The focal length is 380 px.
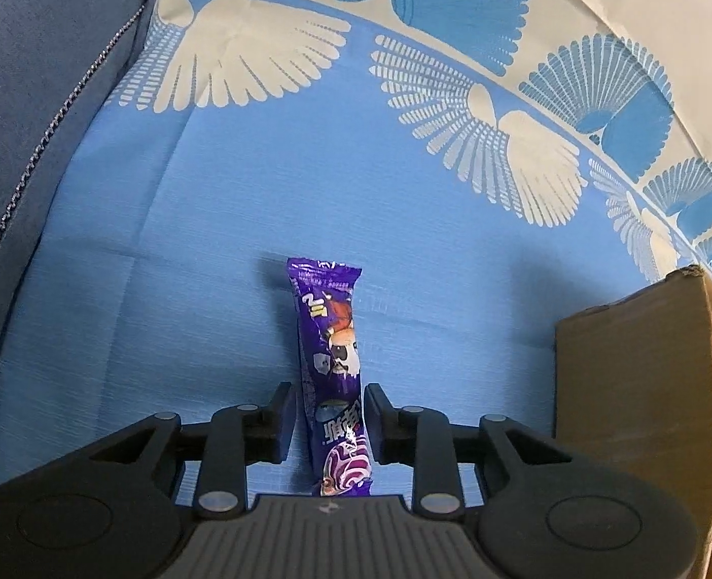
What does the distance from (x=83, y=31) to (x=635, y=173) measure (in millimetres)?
640

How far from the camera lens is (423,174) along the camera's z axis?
0.895 ft

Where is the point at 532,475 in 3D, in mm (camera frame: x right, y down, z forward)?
(36, 37, 64)

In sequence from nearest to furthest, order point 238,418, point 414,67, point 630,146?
point 238,418
point 414,67
point 630,146

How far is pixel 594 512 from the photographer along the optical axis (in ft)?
0.160

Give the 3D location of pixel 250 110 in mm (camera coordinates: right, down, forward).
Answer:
(-72, -126, 235)

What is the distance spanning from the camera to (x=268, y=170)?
0.223m

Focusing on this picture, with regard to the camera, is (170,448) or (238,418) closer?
(170,448)

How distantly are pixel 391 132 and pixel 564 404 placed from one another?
24.5 cm

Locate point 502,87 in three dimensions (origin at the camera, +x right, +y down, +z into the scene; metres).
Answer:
(0.153, -0.207, 0.328)

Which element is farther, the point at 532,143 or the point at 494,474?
the point at 532,143

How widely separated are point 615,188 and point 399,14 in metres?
0.368

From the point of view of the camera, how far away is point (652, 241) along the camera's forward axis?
1.423ft

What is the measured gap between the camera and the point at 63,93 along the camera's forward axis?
0.140m

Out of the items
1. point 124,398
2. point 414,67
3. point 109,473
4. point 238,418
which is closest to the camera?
point 109,473

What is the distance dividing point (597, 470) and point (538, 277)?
250 millimetres

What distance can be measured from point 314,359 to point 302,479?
62mm

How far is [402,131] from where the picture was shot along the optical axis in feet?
0.930

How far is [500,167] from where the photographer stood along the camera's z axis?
318 mm

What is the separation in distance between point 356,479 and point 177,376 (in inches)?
3.70

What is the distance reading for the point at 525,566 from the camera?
0.132 ft

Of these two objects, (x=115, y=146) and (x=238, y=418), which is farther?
(x=115, y=146)

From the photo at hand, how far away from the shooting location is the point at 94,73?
16.9 cm
